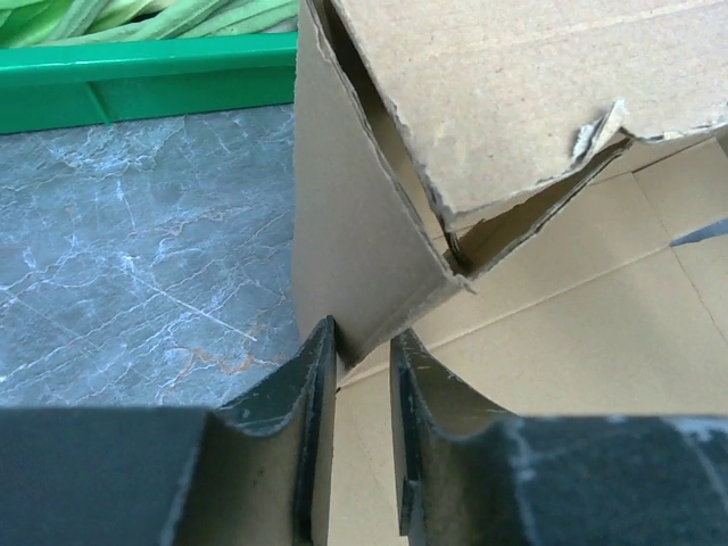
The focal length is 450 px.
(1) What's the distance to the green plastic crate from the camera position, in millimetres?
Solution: 210
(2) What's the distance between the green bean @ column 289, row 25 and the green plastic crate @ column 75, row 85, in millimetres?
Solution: 107
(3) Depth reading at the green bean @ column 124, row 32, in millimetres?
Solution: 210
